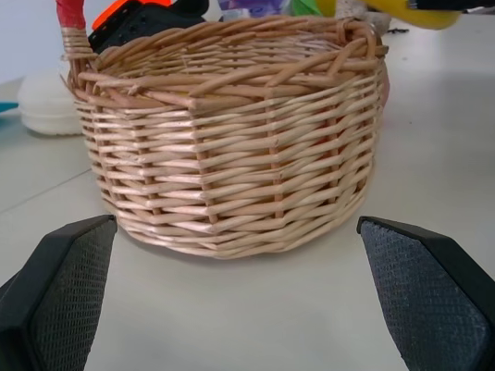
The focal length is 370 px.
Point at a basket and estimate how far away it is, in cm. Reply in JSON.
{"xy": [229, 131], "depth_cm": 17.8}
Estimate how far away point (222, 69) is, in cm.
33.2
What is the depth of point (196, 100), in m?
0.170
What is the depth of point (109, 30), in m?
0.417
